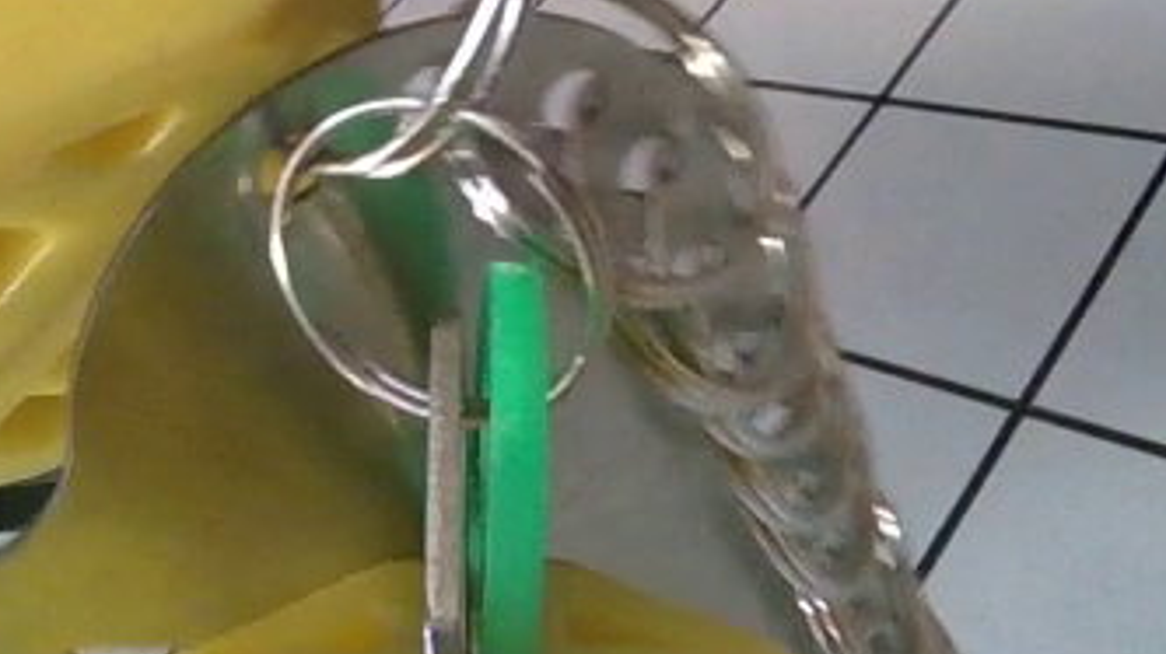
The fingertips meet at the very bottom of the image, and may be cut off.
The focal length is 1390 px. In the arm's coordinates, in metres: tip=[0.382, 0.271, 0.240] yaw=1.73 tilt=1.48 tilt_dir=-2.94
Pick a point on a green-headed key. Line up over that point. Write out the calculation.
Green-headed key: pixel (509, 442)
Spot straight below the gripper: (477, 646)
Offset right in the picture ≈ 0.016 m
Offset up in the picture ≈ -0.014 m (measured in the arm's xy plane; from this camera angle, the point appears above the landing spot)
Picture right, in the arm's axes = (cos(yaw), sin(yaw)) = (cos(1.73), sin(1.73)) = (-0.159, 0.987)
Picture up, in the arm's axes = (-sin(yaw), cos(yaw)) = (-0.987, -0.159)
Move = offset right × picture right + offset up × picture up = 0.016 × (-0.159, 0.987) + (-0.014) × (-0.987, -0.159) = (0.011, 0.018) m
Target = tip + move = (0.382, 0.271) + (0.011, 0.018) = (0.393, 0.289) m
Distance to move = √(0.011² + 0.018²) = 0.021 m
Lined up already (within 0.02 m)? 0.021 ≥ 0.02, so no
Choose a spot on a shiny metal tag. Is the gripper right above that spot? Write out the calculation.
Shiny metal tag: pixel (208, 442)
Spot straight below the gripper: (477, 646)
Offset right in the picture ≈ -0.007 m
Offset up in the picture ≈ 0.002 m
Picture right, in the arm's axes = (cos(yaw), sin(yaw)) = (cos(1.73), sin(1.73)) = (-0.159, 0.987)
Picture up, in the arm's axes = (-sin(yaw), cos(yaw)) = (-0.987, -0.159)
Move = offset right × picture right + offset up × picture up = -0.007 × (-0.159, 0.987) + 0.002 × (-0.987, -0.159) = (-0.001, -0.007) m
Target = tip + move = (0.382, 0.271) + (-0.001, -0.007) = (0.381, 0.264) m
Distance to move = √((-0.001)² + (-0.007)²) = 0.007 m
Lined up (within 0.02 m)? 0.007 < 0.02, so yes
